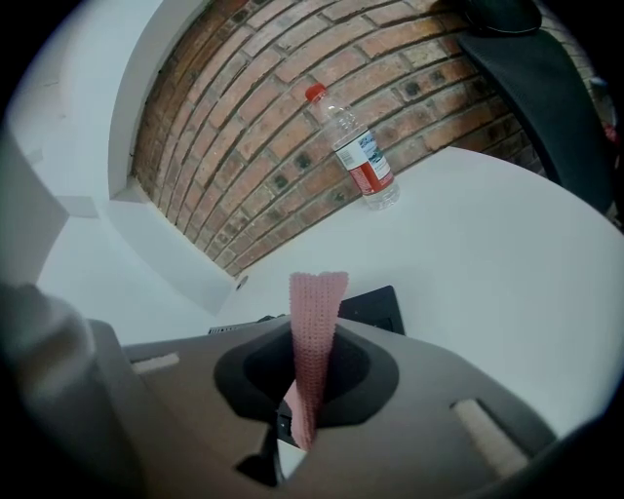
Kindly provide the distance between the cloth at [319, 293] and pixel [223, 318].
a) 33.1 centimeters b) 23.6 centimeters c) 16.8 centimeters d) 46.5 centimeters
d) 46.5 centimeters
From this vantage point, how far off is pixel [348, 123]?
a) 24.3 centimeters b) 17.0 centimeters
b) 17.0 centimeters
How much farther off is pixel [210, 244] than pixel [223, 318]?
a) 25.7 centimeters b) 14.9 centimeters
b) 14.9 centimeters
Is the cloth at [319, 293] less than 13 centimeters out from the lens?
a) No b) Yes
b) Yes
